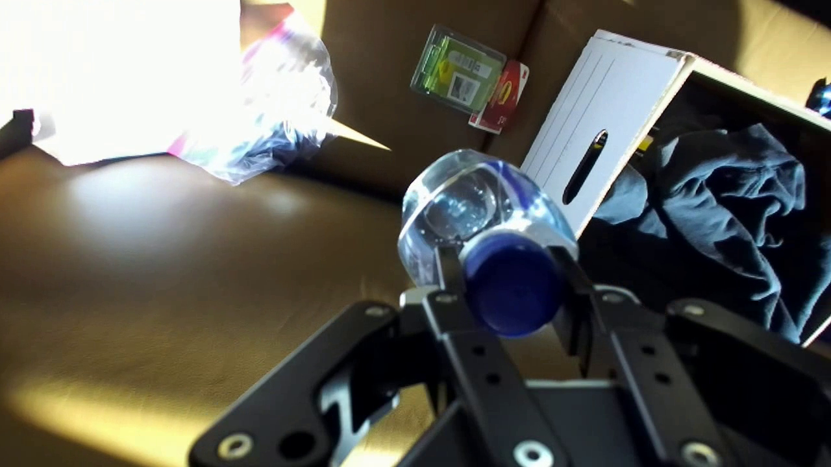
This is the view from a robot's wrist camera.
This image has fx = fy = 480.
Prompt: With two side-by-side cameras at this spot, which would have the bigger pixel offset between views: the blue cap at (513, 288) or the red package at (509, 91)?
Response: The blue cap.

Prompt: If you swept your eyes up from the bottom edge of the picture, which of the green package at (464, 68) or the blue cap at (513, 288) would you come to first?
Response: The blue cap.

